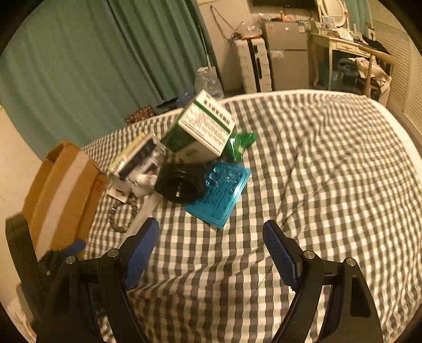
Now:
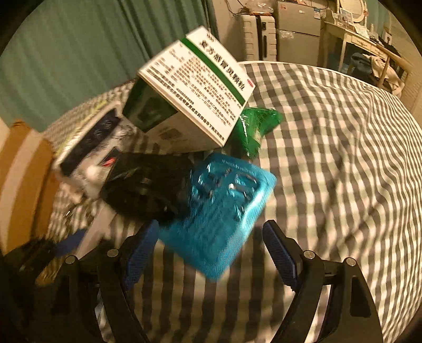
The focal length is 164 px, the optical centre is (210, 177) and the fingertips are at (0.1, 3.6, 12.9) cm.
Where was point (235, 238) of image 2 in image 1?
[230, 202]
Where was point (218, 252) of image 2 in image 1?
[221, 211]
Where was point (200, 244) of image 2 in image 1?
[211, 208]
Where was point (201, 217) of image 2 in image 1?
[211, 194]
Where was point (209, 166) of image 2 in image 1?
[214, 168]
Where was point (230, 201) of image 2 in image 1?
[226, 185]
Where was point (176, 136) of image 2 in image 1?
[194, 153]
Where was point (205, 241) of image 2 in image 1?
[214, 206]
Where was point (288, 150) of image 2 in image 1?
[261, 155]
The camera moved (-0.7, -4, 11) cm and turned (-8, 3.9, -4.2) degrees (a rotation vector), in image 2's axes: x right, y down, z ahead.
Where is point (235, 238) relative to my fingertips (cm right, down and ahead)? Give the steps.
In image 1: (230, 202)
Lens distortion: small
With the camera's turn undone = (230, 202) rotated by (8, -3.9, 4.2) degrees = (218, 180)
Parallax in y = 180 - 238 = -58 px
Pixels from centre = 180 - 177 = 3 px
Depth = (focal length * move down - pixels from centre * move ahead) / parallax = (164 * (-4) - 3 * 11) / (-58) = (-656 - 33) / (-58) = -689 / (-58) = 11.9 cm
Right of the camera ~ 1.9 cm
Down from the camera ~ 4.7 cm
From the fingertips = (right, down, depth) - fingertips = (1.9, 4.7, 11.9) - (0.1, 3.6, 12.9) = (1.8, 1.1, -1.0) cm
Between the fingers? yes
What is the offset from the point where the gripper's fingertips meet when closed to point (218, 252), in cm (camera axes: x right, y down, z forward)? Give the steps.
In image 1: (221, 211)
Lens distortion: small
With the camera's turn undone = (221, 211) rotated by (8, -3.9, 4.2) degrees = (208, 188)
Parallax in y = 188 - 252 = -64 px
Pixels from centre = 188 - 177 = 11 px
Depth = (focal length * move down - pixels from centre * move ahead) / parallax = (164 * (-4) - 11 * 11) / (-64) = (-656 - 121) / (-64) = -777 / (-64) = 12.1 cm
Right of the camera ~ 0.6 cm
Down from the camera ~ 6.0 cm
From the fingertips = (right, down, depth) - fingertips = (0.6, 6.0, 12.1) - (0.1, 3.6, 12.9) = (0.5, 2.4, -0.8) cm
Between the fingers? no
